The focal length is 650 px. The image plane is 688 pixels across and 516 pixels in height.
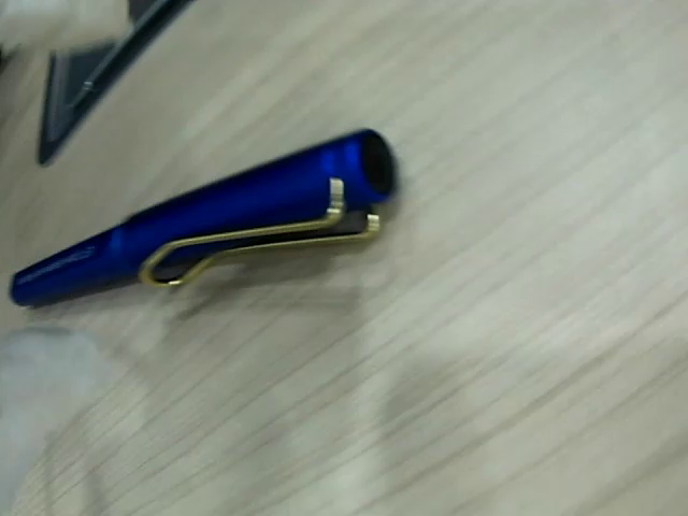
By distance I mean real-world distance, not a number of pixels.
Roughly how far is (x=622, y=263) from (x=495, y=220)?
0.021 m

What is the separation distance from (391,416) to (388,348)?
1.0cm

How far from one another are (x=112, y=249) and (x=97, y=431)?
1.68 inches

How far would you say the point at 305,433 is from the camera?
0.325 ft

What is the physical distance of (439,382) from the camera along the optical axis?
0.089m

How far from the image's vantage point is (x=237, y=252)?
0.377ft

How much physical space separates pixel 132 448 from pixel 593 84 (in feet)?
0.368

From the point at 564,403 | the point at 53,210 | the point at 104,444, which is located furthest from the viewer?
the point at 53,210

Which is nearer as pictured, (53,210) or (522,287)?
(522,287)

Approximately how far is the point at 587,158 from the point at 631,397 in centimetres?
3.4

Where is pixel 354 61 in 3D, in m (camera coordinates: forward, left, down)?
(0.118, 0.004, -0.041)

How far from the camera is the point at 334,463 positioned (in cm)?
9.4

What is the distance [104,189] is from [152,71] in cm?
3.8

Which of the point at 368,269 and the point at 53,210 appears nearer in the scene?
the point at 368,269

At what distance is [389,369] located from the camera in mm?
94

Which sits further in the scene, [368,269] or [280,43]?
[280,43]

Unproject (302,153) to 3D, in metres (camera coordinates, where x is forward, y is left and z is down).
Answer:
(0.105, 0.012, -0.020)

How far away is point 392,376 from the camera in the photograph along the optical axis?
3.67 inches

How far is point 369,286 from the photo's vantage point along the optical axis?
0.330 ft

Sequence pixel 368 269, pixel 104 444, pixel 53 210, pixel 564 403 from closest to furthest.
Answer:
pixel 564 403
pixel 368 269
pixel 104 444
pixel 53 210

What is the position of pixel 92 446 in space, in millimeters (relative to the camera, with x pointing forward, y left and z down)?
(132, 66, 41)

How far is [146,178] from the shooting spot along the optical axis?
150mm

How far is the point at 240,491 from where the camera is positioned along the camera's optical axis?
0.339 ft
